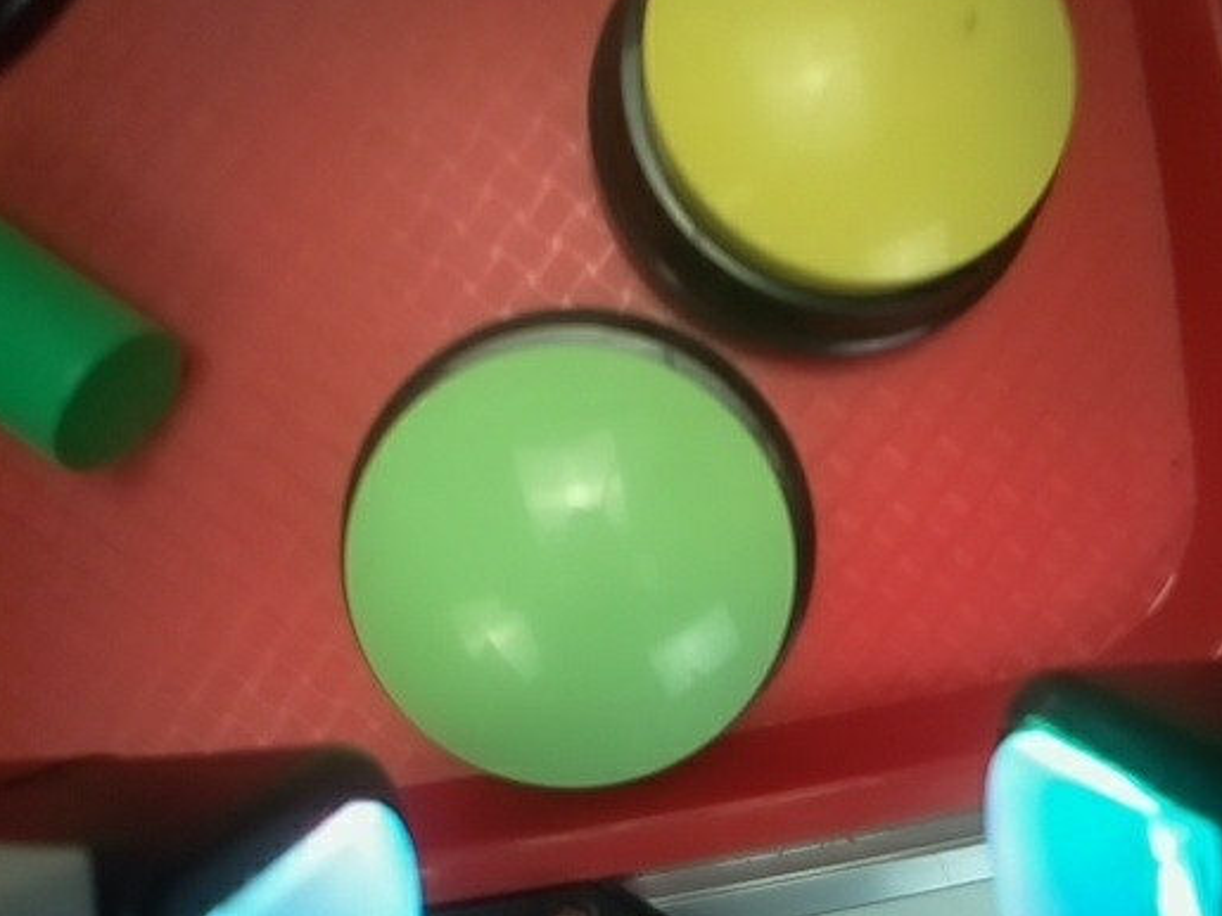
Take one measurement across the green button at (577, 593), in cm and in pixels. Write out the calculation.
Real span ≈ 7.9 cm
Edges: (577, 312), (577, 789)
Span in pixels = 789 − 312 = 477 px
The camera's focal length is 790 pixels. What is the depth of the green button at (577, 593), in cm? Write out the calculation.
Depth = focal length × real span / span in pixels = 790 × 7.9 / 477 = 13.1 cm
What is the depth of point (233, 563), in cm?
15.0
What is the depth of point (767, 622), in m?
0.126
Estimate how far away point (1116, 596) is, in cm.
16.7
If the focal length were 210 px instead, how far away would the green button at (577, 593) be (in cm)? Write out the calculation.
Depth = focal length × real span / span in pixels = 210 × 7.9 / 477 = 3.5 cm
